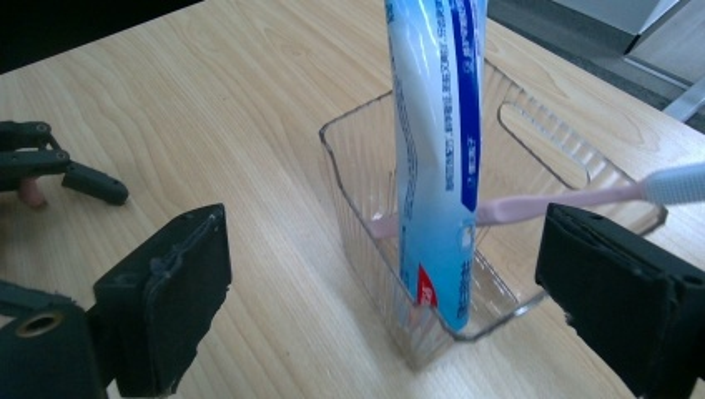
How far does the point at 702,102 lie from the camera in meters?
1.117

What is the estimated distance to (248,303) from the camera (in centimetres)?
23.0

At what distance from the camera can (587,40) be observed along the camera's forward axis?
1.339 m

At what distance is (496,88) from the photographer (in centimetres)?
17.4

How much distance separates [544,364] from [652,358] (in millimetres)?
167

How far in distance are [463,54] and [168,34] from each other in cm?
37.8

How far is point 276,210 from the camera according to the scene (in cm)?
26.8

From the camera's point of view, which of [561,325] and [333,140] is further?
[561,325]

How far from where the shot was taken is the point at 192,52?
38.1 centimetres

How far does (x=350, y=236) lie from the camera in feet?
0.665

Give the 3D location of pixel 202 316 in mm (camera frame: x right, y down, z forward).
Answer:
(-32, 25, 78)

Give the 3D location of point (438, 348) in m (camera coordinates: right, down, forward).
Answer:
(0.035, 0.061, 0.147)

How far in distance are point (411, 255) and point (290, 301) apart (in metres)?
0.094

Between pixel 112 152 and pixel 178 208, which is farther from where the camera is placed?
pixel 112 152

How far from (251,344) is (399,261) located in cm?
10.4

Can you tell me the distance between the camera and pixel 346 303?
8.97 inches

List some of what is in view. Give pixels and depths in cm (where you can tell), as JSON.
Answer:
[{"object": "clear plastic bin", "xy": [348, 163]}, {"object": "blue-and-white toothpaste tube", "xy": [436, 157], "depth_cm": 15.5}, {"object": "pink toothbrush", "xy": [539, 201]}]

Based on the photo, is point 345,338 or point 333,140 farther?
point 345,338
